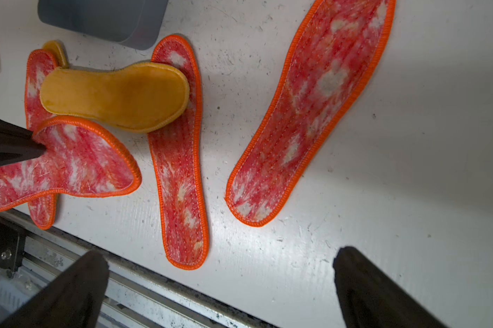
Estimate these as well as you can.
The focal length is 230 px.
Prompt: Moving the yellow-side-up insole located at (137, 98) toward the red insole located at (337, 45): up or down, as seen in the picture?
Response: Up

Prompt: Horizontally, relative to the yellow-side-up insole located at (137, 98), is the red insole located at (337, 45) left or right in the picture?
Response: Right

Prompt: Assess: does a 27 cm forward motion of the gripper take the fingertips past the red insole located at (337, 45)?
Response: Yes

